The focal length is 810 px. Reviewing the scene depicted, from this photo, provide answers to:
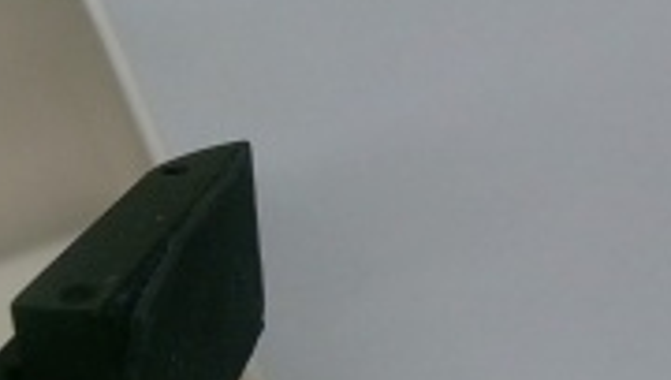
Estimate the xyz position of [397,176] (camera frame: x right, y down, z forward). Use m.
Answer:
(0.021, -0.004, 0.265)

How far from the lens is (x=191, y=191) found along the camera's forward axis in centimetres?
8.7

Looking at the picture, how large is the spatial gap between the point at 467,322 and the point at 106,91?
120 millimetres

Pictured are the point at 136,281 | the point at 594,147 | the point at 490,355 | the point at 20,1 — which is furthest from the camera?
the point at 594,147

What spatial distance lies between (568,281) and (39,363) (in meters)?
0.202

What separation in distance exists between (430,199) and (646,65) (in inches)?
4.03

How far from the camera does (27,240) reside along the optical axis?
24.3cm

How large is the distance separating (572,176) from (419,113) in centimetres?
5.6

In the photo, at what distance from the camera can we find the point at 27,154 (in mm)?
220

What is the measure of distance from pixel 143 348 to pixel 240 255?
2.4 centimetres

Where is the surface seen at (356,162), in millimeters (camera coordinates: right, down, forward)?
(8, -9, 268)

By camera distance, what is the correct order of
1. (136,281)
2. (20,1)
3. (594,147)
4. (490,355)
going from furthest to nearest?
(594,147) > (490,355) > (20,1) > (136,281)

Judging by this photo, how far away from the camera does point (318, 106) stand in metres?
0.278

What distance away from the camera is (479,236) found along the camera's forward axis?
25.5 centimetres

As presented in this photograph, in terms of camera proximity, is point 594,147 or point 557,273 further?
point 594,147

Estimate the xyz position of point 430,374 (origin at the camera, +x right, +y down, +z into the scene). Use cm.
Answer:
(2.8, 5.4, 23.4)

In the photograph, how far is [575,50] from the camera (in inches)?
11.46

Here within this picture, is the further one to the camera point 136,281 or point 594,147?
point 594,147

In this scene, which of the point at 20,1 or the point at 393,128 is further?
the point at 393,128

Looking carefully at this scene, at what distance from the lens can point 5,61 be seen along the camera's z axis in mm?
196

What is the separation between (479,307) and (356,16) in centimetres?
11.8

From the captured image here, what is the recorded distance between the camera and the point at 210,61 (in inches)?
11.29

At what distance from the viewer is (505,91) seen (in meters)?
0.282
